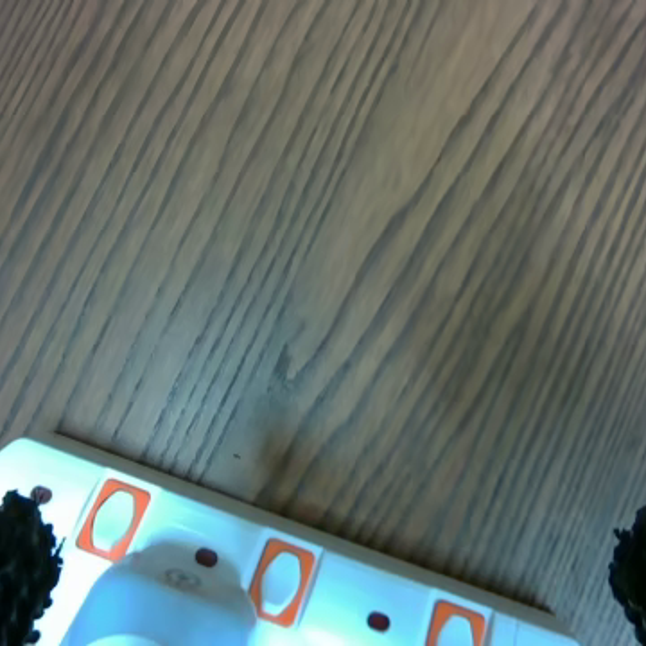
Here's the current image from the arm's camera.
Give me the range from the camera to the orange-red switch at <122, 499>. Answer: 18cm
